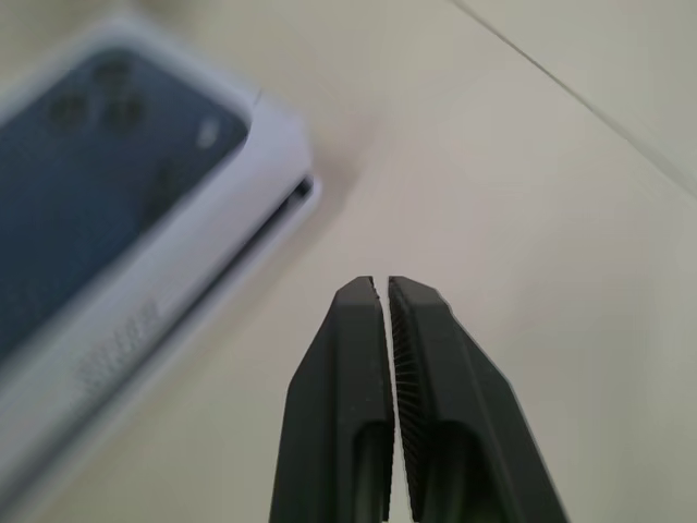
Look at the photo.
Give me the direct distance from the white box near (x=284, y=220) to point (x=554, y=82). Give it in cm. About 16.1 cm, straight-line.
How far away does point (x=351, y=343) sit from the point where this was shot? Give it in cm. Maybe 7.0 cm.
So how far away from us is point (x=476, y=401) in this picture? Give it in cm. About 6.2 cm from the camera.
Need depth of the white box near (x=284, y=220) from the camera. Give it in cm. The white box near (x=284, y=220) sits about 15.8 cm away.
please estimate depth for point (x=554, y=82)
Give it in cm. Somewhere near 21.7 cm.
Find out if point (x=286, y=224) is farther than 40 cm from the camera no
